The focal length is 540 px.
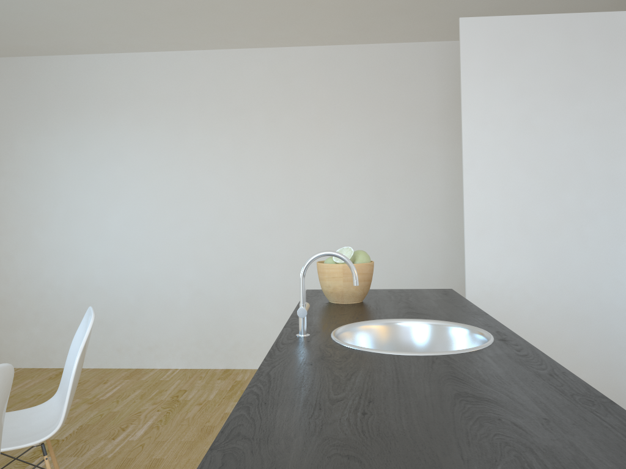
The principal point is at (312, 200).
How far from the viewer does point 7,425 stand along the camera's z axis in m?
2.13

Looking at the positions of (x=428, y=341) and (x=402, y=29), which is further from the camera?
(x=402, y=29)

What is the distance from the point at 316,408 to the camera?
85 cm

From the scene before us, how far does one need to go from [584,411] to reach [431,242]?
367 cm

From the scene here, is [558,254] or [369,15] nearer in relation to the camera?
[558,254]

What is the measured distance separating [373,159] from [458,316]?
297 centimetres

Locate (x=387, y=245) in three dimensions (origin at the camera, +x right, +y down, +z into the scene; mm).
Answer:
(613, 375, 4466)

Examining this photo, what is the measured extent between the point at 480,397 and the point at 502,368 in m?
0.19

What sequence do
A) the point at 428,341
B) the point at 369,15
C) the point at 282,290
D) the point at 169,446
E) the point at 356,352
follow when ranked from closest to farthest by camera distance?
the point at 356,352, the point at 428,341, the point at 169,446, the point at 369,15, the point at 282,290

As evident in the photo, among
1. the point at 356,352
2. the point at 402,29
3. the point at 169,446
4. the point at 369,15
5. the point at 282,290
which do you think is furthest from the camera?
the point at 282,290

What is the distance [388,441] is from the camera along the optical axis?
28.2 inches

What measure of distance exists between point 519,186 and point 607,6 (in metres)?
1.71

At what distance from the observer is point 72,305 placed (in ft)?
15.2

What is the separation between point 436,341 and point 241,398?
77 centimetres

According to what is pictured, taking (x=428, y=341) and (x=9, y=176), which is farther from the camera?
(x=9, y=176)

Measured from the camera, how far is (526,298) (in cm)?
306

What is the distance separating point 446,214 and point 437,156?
1.59ft

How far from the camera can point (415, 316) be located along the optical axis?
1617mm

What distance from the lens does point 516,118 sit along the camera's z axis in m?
3.09

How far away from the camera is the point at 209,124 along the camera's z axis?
4.60m

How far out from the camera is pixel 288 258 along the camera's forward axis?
14.8 ft

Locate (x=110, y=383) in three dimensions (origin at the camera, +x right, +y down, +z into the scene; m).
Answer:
(-1.56, 1.41, 4.17)

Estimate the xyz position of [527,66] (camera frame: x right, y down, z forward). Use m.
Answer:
(1.23, -0.77, 3.10)
